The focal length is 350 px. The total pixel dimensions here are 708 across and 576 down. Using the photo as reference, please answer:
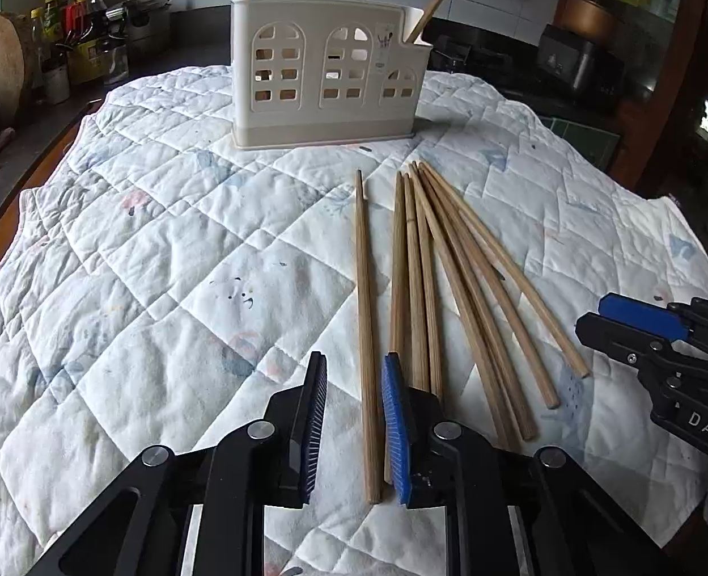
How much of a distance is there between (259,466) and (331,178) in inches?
9.56

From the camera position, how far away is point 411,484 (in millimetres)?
68

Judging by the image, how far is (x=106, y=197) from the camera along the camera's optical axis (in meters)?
0.23

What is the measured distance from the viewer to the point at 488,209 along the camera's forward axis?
0.901ft

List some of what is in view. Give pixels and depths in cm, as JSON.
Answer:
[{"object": "holder", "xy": [329, 79], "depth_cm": 26.8}, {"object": "quilt", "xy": [152, 259], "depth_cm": 19.6}]

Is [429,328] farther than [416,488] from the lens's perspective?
Yes

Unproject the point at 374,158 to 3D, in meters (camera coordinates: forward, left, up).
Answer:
(0.311, -0.019, 0.121)

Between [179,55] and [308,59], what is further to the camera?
[179,55]

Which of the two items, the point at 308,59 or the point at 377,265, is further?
the point at 308,59

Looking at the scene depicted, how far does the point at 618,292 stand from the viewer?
230mm

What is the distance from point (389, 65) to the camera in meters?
0.28

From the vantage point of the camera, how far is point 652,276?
0.822ft

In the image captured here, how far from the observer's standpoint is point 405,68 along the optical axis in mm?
288

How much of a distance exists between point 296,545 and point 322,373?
0.246 feet

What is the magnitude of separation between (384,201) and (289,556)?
237 mm

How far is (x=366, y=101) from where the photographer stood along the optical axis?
0.980 ft

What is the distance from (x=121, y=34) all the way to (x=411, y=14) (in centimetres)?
65.8

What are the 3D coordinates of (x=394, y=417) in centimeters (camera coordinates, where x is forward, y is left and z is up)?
(8.9, -1.1, -3.5)
